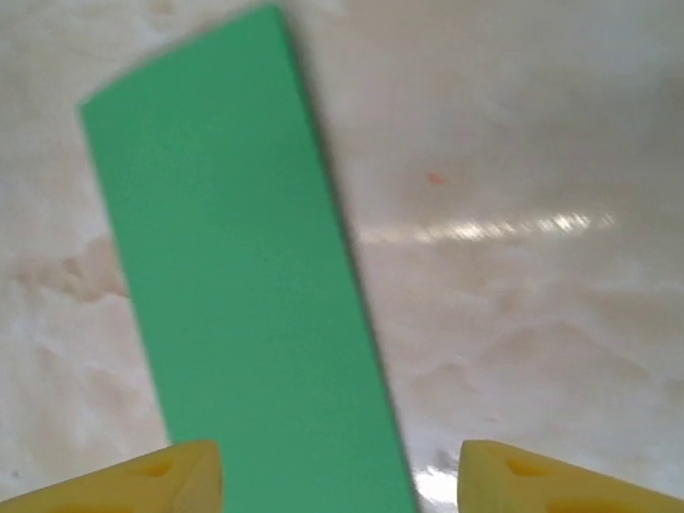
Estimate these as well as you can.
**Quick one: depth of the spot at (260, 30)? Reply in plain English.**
Its depth is about 188mm.

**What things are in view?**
A flat green rectangular object on a pale marbled surface, with two yellow gripper fingers at the bottom edge.

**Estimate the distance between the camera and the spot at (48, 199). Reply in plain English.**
The spot at (48, 199) sits about 247mm away.

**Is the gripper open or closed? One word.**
Open

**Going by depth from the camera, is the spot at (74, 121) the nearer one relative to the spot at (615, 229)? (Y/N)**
N

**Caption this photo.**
Wrist-camera view above a marbled surface

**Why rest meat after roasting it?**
Resting lets the juices settle, so less is lost when the meat is cut.

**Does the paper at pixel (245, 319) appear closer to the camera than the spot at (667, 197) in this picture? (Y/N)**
N

